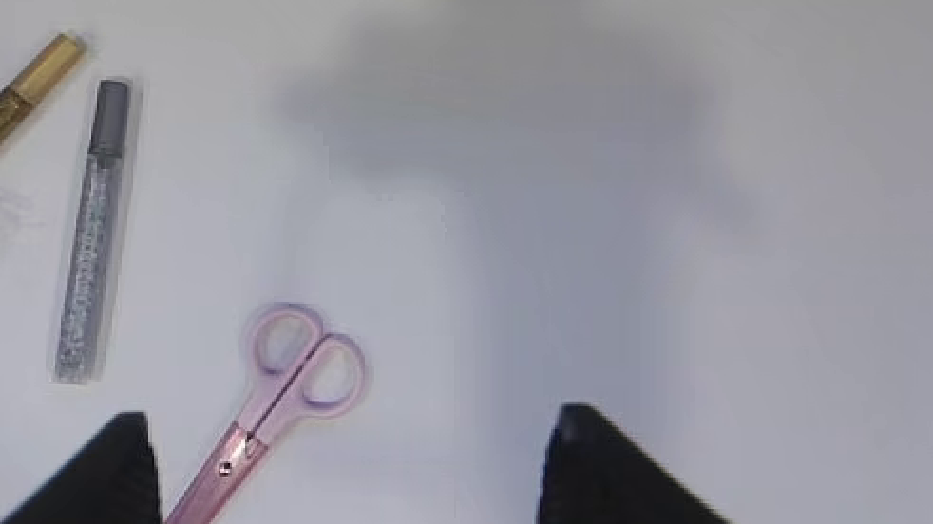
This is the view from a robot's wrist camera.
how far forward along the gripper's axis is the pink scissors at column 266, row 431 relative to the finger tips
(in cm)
21.9 centimeters from the fingertips.

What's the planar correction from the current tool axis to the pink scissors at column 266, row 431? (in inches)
Move 1.1 inches to the left and 6.2 inches down.

